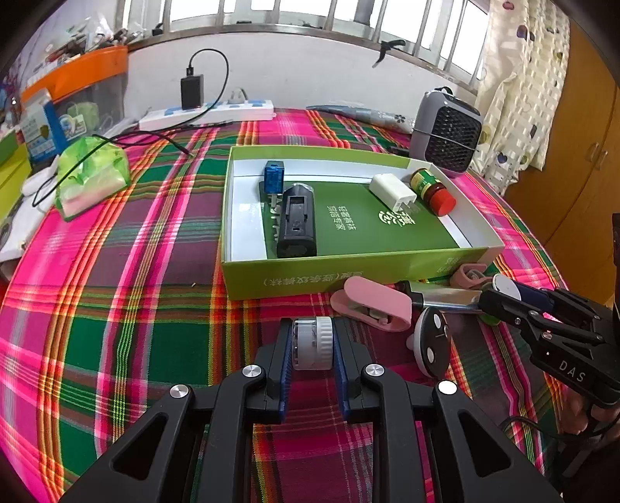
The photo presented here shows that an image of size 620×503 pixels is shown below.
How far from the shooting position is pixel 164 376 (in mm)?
101

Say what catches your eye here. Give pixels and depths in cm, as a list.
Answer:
- pink clip (374, 304): 12.5 cm
- small white jar (312, 342): 10.4 cm
- green box (348, 266): 13.4 cm
- plaid cloth (116, 309): 11.7 cm
- black case (296, 220): 16.0 cm

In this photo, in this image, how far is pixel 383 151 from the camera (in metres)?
0.321

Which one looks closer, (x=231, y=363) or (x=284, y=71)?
(x=231, y=363)

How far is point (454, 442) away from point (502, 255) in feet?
0.874

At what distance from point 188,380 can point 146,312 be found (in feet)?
0.173

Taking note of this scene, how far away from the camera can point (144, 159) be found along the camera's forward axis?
239 mm

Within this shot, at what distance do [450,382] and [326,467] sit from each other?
0.074 meters

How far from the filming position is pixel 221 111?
0.330m

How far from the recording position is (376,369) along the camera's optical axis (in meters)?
0.077

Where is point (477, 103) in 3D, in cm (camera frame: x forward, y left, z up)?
(46.7, -51.6, 49.2)

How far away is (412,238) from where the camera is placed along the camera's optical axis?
0.202 m

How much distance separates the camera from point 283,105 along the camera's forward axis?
0.536m

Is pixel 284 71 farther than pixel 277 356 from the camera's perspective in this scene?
Yes

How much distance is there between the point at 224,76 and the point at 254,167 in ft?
1.507

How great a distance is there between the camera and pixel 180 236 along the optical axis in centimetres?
16.5

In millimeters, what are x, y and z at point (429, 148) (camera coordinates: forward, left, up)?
(287, -176, 168)

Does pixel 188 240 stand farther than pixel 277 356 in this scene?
Yes
